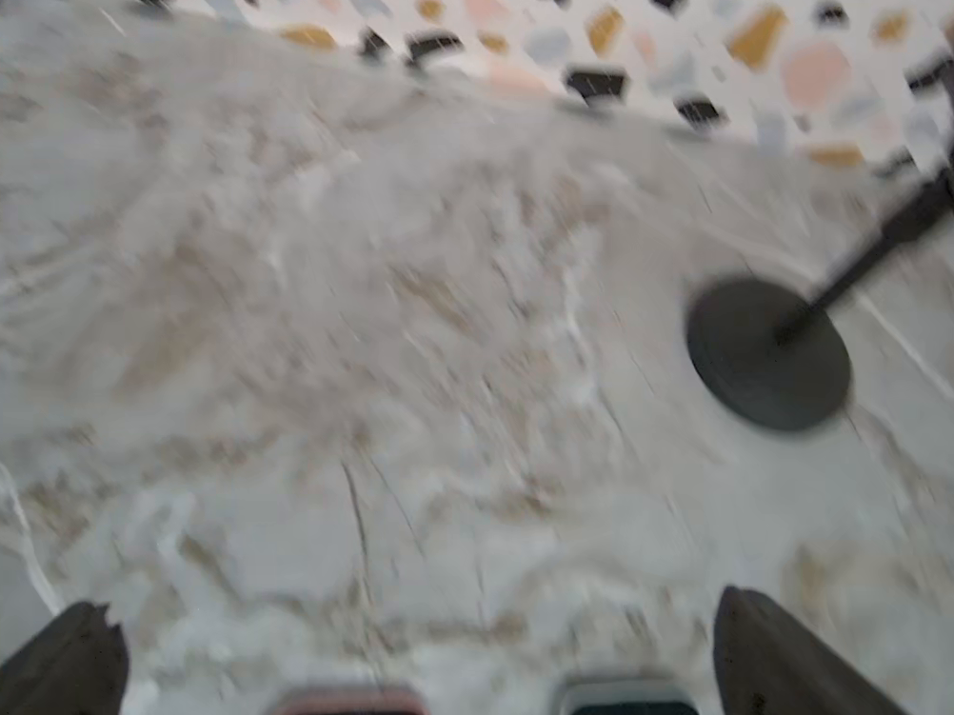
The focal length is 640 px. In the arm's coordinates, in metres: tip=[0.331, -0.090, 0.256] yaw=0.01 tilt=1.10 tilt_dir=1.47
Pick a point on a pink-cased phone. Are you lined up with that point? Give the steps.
Pink-cased phone: pixel (337, 701)
Going straight down, the gripper lands at: (314, 713)
Gap right in the image ≈ 0.010 m
Gap up in the image ≈ 0.004 m
Image right, in the arm's axes = (cos(yaw), sin(yaw)) = (cos(0.01), sin(0.01)) = (1.000, 0.010)
Image up, in the arm's axes = (-sin(yaw), cos(yaw)) = (-0.010, 1.000)
Move = gap right × image right + gap up × image up = 0.010 × (1.000, 0.010) + 0.004 × (-0.010, 1.000) = (0.010, 0.004) m
Target = tip + move = (0.331, -0.090) + (0.010, 0.004) = (0.341, -0.086) m
Length of the move = √(0.010² + 0.004²) = 0.011 m
Lined up (within 0.02 m)? 0.011 < 0.02, so yes
